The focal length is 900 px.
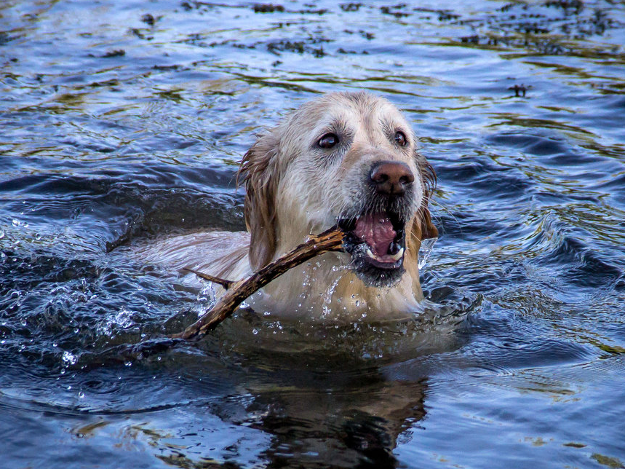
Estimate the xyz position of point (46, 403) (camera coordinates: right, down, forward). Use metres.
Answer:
(-1.33, 0.85, 4.54)

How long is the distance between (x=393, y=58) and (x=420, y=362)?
7.32 meters

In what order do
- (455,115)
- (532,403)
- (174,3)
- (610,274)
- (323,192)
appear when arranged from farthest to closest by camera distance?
1. (174,3)
2. (455,115)
3. (610,274)
4. (323,192)
5. (532,403)

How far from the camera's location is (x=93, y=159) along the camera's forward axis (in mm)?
8989

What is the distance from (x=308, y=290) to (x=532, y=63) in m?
7.00

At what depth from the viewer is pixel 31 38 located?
12605 mm

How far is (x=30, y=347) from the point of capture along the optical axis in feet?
17.4

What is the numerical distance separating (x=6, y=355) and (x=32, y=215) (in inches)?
114

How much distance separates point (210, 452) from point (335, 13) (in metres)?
10.7

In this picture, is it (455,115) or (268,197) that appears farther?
(455,115)

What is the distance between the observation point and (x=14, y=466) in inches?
155

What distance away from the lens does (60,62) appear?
38.6ft

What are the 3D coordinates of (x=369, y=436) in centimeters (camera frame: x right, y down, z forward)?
(27, 95, 424)

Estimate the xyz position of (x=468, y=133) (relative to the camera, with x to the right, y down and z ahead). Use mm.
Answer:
(1696, -1092, 9643)

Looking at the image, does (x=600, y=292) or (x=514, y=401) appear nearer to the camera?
(x=514, y=401)

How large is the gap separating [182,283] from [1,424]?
2429mm

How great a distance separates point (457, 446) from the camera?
4184mm

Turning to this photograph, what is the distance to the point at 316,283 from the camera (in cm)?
565

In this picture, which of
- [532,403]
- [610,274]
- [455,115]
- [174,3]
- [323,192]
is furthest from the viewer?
[174,3]

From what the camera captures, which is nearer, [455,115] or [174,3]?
[455,115]

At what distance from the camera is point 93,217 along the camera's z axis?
8.09m

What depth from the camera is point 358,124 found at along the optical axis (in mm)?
5577

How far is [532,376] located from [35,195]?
5.09 m
